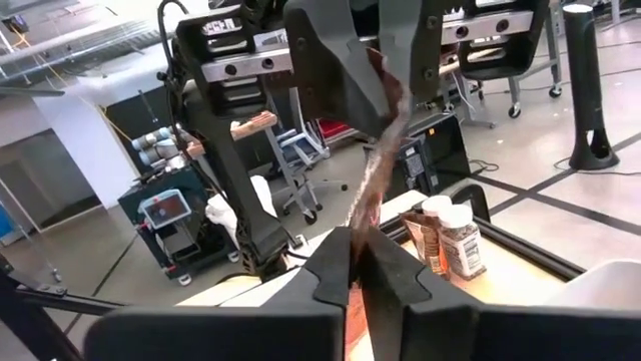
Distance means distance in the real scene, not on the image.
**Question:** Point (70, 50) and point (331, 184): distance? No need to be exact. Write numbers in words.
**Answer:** Three hundred forty-nine centimetres

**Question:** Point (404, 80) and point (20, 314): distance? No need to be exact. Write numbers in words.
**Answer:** Sixty-four centimetres

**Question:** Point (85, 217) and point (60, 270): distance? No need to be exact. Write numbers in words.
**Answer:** One hundred sixty-two centimetres

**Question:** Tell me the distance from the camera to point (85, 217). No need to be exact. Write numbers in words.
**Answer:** Five hundred one centimetres

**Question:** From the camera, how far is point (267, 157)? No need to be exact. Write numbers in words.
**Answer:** Three hundred four centimetres

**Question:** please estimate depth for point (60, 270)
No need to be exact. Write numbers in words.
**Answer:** Three hundred sixty-three centimetres

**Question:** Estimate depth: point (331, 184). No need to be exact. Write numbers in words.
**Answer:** Three hundred twenty-one centimetres

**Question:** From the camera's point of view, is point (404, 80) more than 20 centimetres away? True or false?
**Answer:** False

